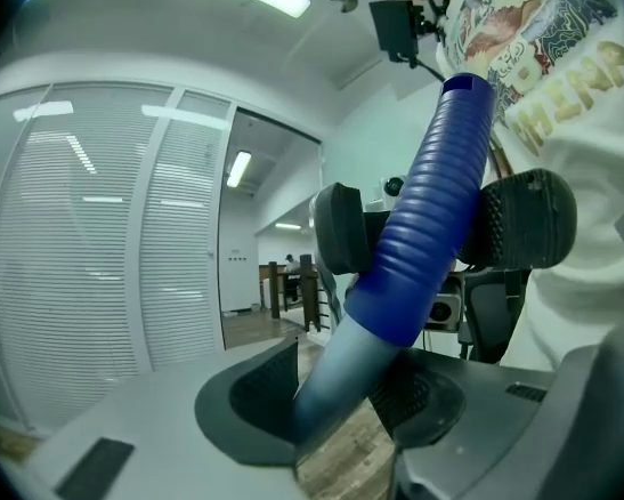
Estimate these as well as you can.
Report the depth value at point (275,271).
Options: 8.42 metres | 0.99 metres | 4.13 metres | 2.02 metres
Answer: 4.13 metres
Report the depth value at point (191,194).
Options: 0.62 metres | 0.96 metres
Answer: 0.96 metres
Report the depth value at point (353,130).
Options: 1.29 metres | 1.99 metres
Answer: 1.29 metres
